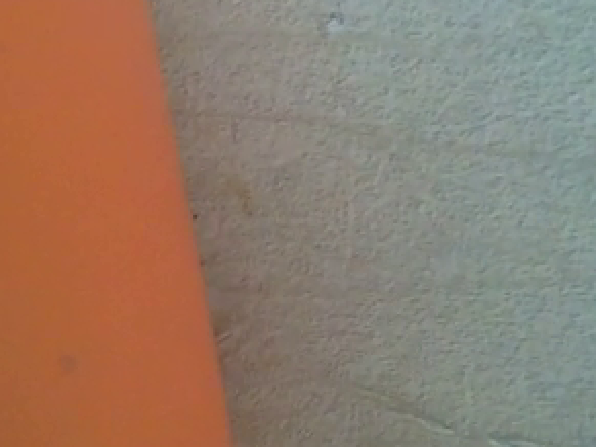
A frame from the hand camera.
The surface at (232, 333) has a depth from the camera of 9 centimeters.
Judging by eye, the surface at (564, 183) is 8 centimeters from the camera.
From where the picture was taken, the surface at (592, 124) is about 8 centimeters away.
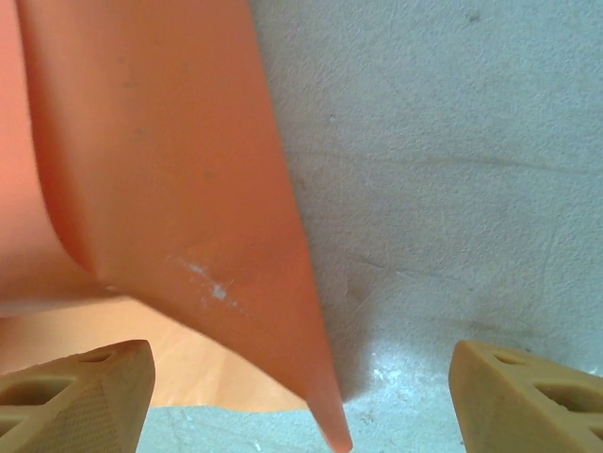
The surface at (446, 97) has a depth from the camera of 10 centimeters.
Judging by eye, the surface at (341, 234) is 11 centimeters from the camera.
From where the picture was taken, the surface at (578, 400) is about 7 centimeters away.
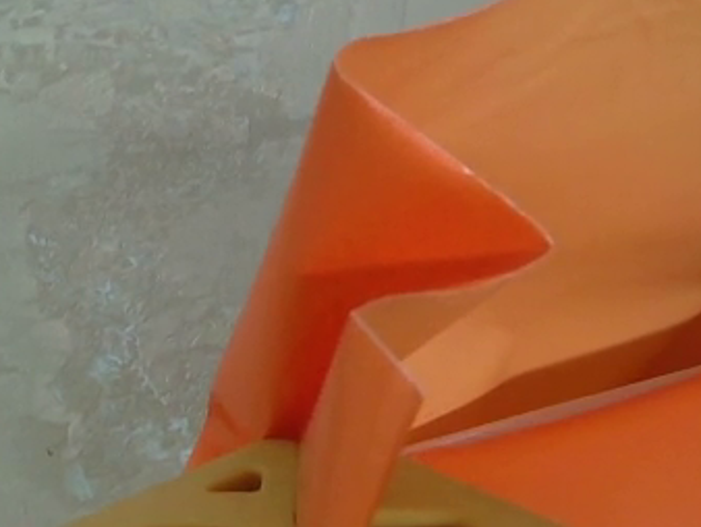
The surface at (15, 77) has a depth from the camera of 33 centimeters.
Judging by eye, the surface at (635, 135) is 11 centimeters from the camera.
From where the picture was taken, the surface at (283, 486) is about 8 centimeters away.
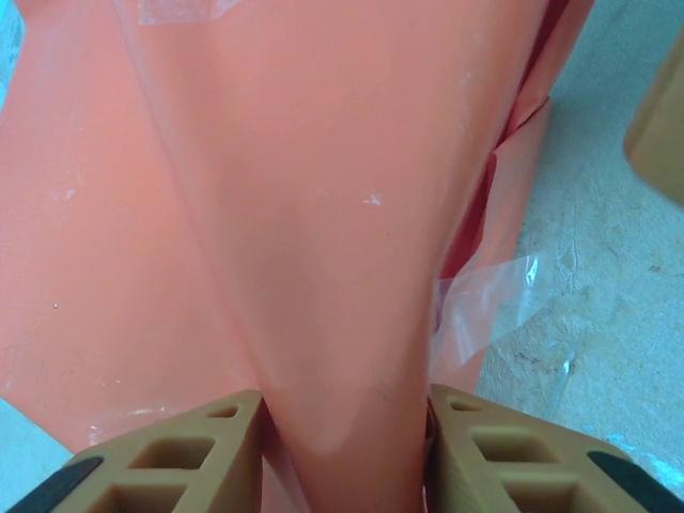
The surface at (277, 326) has a depth from the camera of 8 centimeters.
Judging by eye, the surface at (430, 473) is 8 centimeters from the camera.
From where the picture was taken, the surface at (431, 405) is about 8 centimeters away.
